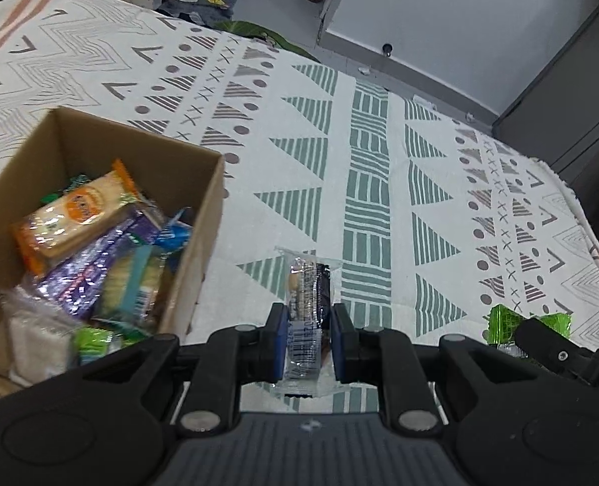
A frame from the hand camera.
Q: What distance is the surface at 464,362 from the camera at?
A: From the lens, the surface at 464,362 is about 3.2 inches away.
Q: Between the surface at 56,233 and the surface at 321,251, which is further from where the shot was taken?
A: Measured from the camera, the farther of the surface at 321,251 and the surface at 56,233 is the surface at 321,251.
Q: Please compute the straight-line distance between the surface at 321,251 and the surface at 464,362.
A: In the real scene, the surface at 321,251 and the surface at 464,362 are separated by 11.3 inches, point to point.
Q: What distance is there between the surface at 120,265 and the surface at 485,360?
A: The vector from the surface at 120,265 to the surface at 485,360 has a length of 9.1 inches.
